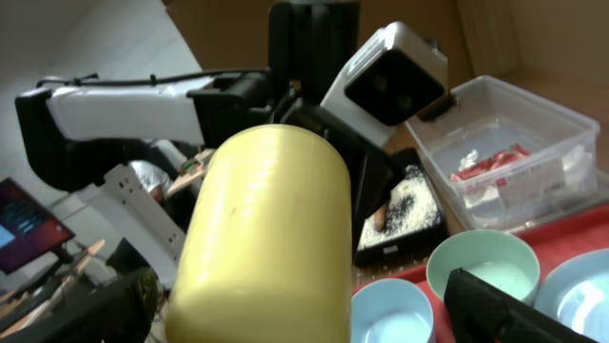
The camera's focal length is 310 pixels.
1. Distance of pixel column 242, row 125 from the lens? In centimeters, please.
27.1 cm
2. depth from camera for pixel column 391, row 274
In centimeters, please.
48.0 cm
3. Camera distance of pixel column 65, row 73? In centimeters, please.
261.1 cm
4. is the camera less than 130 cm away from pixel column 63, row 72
No
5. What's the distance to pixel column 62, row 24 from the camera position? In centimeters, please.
246.5 cm
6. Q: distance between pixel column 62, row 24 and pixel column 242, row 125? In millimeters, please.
3103 mm
